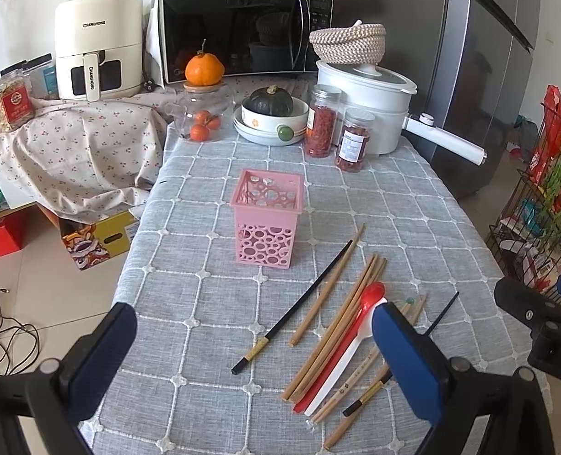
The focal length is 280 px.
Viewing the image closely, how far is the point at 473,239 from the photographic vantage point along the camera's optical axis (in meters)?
0.43

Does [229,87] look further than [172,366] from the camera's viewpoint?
Yes

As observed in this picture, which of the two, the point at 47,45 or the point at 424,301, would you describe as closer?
the point at 424,301

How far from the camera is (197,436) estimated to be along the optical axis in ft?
0.64

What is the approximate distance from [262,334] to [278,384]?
2.38 inches

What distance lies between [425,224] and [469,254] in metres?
0.10

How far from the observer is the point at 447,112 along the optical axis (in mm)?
597

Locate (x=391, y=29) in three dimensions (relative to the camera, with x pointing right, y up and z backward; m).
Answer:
(0.343, 0.572, -0.627)

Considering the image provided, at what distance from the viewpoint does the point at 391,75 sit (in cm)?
56.7

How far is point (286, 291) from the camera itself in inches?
13.12

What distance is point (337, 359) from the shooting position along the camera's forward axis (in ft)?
0.87

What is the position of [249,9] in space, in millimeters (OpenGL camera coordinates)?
(-58, 512, -512)

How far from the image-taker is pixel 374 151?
0.58 m

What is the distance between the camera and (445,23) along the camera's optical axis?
0.47 m

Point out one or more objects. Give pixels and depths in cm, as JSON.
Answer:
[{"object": "pink perforated holder", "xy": [267, 217], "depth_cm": 30.2}, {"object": "white spoon", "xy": [350, 352], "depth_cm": 26.6}, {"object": "red spoon", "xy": [357, 322], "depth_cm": 29.9}, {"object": "microwave", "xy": [243, 30], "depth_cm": 54.8}, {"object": "grey checked tablecloth", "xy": [219, 395], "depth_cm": 23.0}]

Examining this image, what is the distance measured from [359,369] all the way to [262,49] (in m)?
0.70

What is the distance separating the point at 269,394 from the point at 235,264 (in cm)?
17.3
